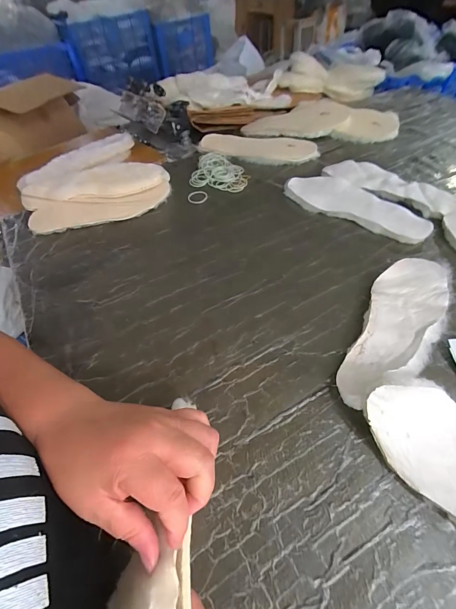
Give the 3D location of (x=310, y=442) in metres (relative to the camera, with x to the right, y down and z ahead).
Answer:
(0.088, 0.148, 0.327)

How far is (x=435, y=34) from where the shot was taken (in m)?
1.187

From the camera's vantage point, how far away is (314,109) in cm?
80.1

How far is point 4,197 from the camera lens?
42.24 inches

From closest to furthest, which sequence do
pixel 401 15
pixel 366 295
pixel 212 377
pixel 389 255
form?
1. pixel 212 377
2. pixel 366 295
3. pixel 389 255
4. pixel 401 15

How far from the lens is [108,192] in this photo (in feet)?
1.974

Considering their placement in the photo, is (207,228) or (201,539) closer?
(201,539)

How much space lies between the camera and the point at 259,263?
51.1 centimetres

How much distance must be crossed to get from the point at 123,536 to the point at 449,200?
700 millimetres

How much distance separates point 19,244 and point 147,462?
0.542 meters

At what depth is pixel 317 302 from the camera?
0.452 meters

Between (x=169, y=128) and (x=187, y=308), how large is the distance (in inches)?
23.12

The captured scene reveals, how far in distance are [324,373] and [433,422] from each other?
0.384 feet

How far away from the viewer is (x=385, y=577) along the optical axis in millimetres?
254

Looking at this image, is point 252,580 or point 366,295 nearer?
point 252,580

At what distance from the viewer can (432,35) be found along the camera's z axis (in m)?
1.181

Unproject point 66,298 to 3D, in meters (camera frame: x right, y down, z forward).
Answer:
(-0.252, -0.009, 0.478)

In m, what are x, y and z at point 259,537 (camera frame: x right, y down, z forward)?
(0.029, 0.210, 0.276)

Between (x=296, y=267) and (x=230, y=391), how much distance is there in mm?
237

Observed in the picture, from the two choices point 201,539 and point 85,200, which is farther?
point 85,200

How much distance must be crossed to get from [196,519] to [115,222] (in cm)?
51.4

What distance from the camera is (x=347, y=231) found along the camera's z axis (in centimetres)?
55.0

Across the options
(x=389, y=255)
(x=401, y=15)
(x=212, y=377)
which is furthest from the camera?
(x=401, y=15)
